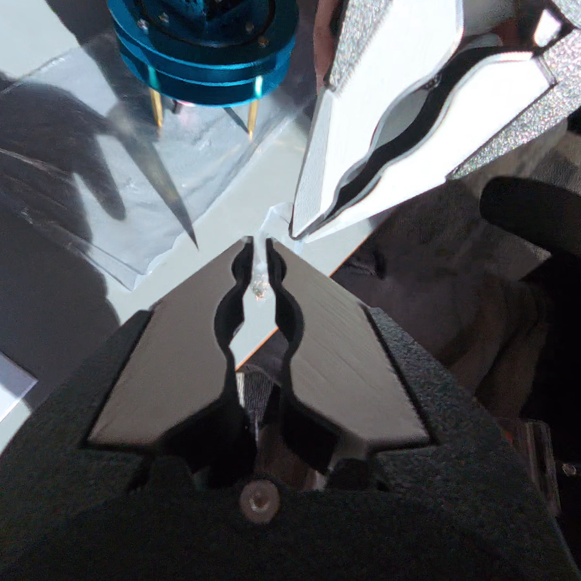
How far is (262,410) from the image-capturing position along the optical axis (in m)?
0.408

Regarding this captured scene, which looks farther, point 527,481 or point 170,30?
point 170,30

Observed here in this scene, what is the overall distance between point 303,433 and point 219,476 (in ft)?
0.728

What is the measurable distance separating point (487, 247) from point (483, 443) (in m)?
1.406

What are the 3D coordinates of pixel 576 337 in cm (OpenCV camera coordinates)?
(28.1, 4.4, 37.3)

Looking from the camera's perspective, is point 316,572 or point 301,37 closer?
point 316,572

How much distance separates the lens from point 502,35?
12.7 cm

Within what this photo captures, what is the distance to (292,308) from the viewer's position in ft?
0.330

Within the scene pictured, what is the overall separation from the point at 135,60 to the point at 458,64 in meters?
0.199

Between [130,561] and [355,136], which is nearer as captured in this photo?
[130,561]

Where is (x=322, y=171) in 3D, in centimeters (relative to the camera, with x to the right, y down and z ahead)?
(1.1, -4.6, 13.4)

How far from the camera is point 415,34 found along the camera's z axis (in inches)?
4.16

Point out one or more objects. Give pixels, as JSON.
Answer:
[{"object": "large clear plastic sheet", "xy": [65, 174]}, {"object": "small clear bag", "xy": [261, 279]}]

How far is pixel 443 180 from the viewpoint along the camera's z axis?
0.139m

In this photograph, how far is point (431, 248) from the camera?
123.5cm

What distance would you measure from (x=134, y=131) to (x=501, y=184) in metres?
0.424

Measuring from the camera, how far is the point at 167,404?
0.227 feet

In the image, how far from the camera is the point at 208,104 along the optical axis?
0.217 meters
